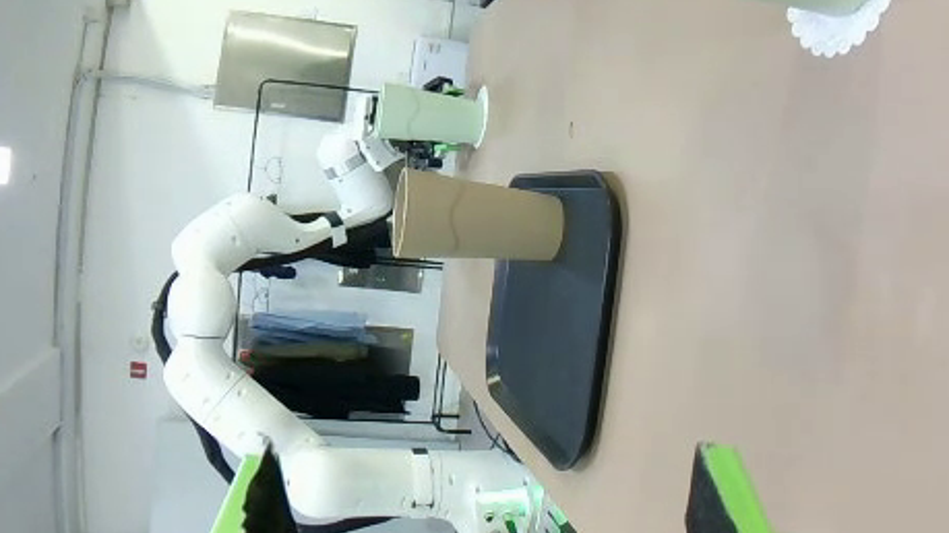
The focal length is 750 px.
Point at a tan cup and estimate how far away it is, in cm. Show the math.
Location: (449, 217)
Endpoints: (393, 213), (563, 217)
Size in pixels = √((563 - 393)² + (217 - 213)²) = 170 px
Actual size ≈ 16.3 cm
Depth = focal length · actual size / size in pixels = 750 · 16.3 / 170 = 71.9 cm
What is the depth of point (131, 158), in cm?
423.0
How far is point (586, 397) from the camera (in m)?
0.602
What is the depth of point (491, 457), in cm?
117.4
